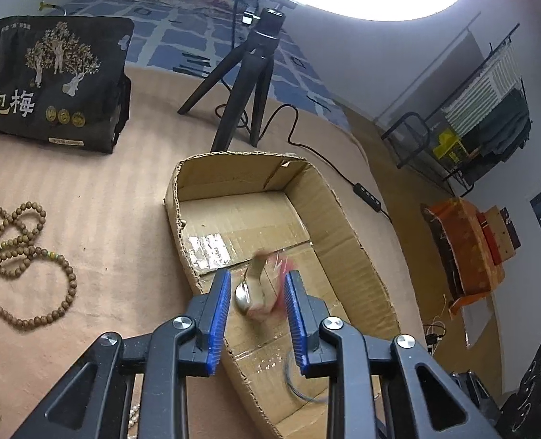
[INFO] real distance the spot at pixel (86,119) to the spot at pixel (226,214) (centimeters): 18.0
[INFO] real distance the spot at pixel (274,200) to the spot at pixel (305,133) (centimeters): 21.3
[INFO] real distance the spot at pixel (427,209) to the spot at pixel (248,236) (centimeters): 165.9
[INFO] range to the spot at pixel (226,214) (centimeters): 25.7
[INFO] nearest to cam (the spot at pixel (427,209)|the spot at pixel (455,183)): spot at pixel (427,209)
